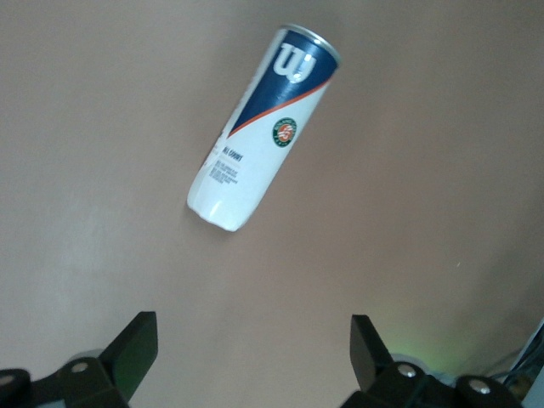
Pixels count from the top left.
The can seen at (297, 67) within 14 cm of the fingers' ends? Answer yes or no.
no
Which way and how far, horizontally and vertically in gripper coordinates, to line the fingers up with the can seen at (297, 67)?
right: 3.2 cm, up: 18.2 cm
